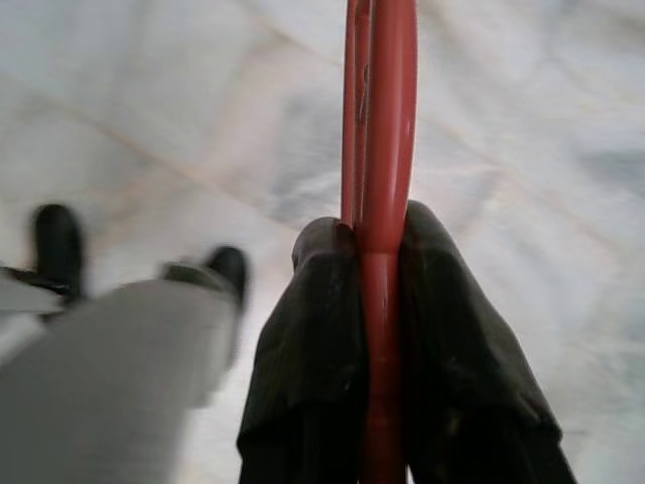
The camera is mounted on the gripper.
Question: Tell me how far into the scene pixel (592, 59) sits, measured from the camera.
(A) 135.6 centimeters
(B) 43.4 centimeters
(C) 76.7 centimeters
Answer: (C) 76.7 centimeters

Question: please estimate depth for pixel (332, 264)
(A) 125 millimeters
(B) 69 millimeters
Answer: (B) 69 millimeters

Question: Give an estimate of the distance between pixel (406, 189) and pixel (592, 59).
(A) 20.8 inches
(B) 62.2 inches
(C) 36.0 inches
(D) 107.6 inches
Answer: (C) 36.0 inches

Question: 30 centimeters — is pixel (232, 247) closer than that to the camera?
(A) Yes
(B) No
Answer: (B) No

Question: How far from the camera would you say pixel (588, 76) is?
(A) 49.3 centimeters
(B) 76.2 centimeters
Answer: (B) 76.2 centimeters

